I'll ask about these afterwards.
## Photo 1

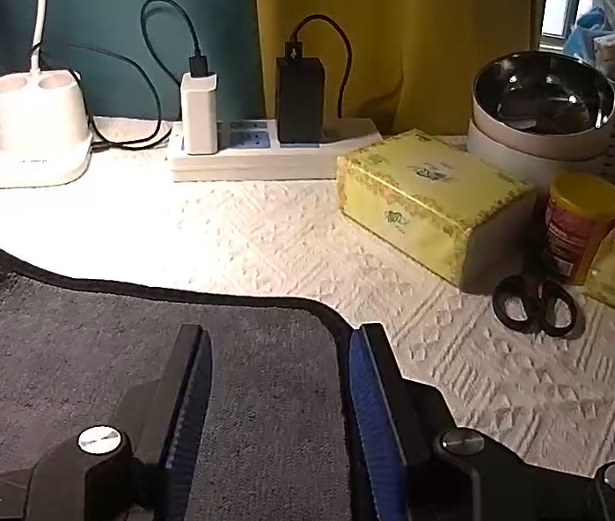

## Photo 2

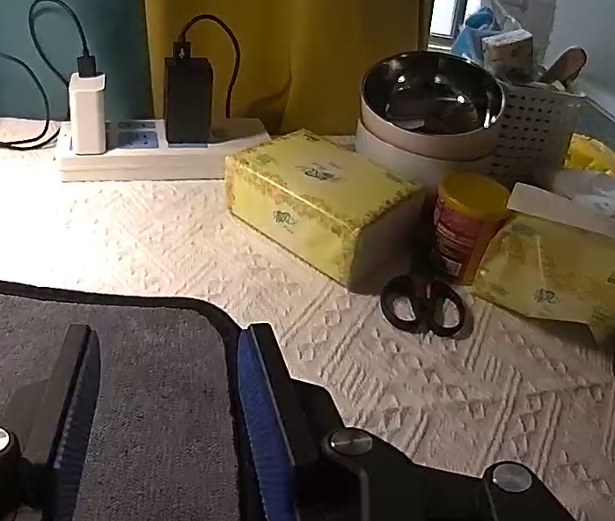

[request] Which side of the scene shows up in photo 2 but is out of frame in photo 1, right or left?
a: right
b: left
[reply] a
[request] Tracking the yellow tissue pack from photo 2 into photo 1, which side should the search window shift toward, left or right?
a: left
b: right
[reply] b
